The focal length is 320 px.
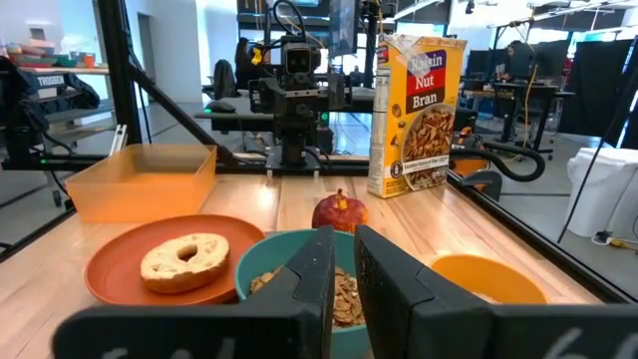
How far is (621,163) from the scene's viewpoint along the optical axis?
215.8 centimetres

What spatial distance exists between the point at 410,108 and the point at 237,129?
747mm

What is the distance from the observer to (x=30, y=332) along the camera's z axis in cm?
29.9

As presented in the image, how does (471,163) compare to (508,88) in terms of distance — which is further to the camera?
(508,88)

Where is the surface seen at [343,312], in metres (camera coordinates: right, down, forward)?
(0.023, 0.111, 0.274)

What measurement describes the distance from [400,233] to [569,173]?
2679 millimetres

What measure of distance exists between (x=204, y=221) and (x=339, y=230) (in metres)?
0.204

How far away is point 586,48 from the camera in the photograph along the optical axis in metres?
4.396

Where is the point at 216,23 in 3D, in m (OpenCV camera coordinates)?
(-1.614, -2.565, 5.209)

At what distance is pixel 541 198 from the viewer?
3.061 m

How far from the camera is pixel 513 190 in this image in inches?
127.42

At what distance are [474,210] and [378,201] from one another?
17.9 centimetres

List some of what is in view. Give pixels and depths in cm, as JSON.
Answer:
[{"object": "bowl", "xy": [261, 268], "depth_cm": 32.4}]

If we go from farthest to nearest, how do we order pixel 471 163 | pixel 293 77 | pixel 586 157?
1. pixel 471 163
2. pixel 586 157
3. pixel 293 77

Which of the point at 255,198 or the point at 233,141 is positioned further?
the point at 233,141

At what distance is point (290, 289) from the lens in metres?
0.063

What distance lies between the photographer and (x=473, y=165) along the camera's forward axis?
281.0 cm

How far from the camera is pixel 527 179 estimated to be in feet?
9.171
